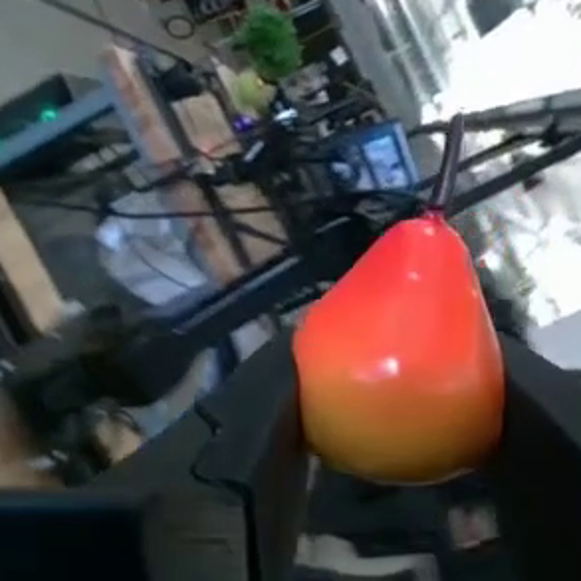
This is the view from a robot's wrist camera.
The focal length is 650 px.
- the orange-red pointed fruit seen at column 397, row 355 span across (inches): 1.1
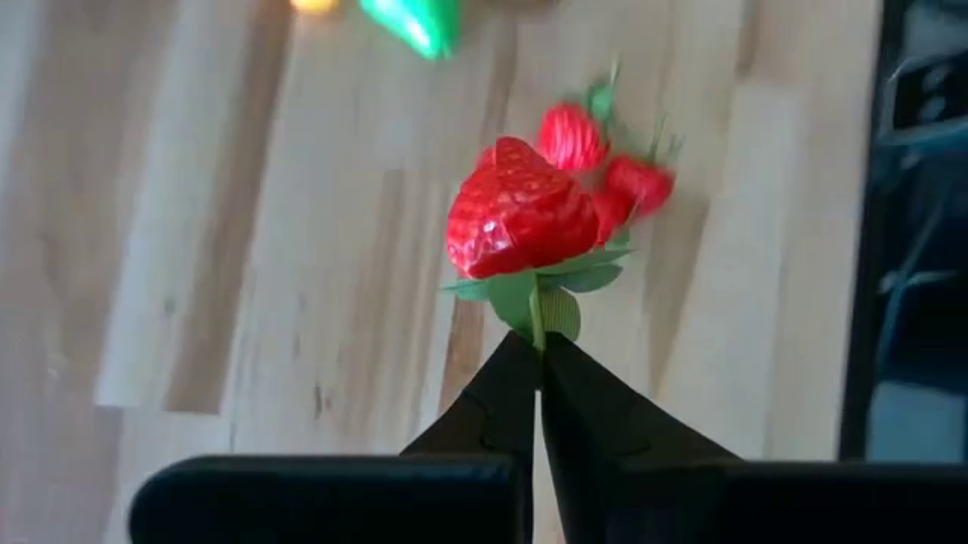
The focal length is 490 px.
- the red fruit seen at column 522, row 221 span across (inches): 1.0
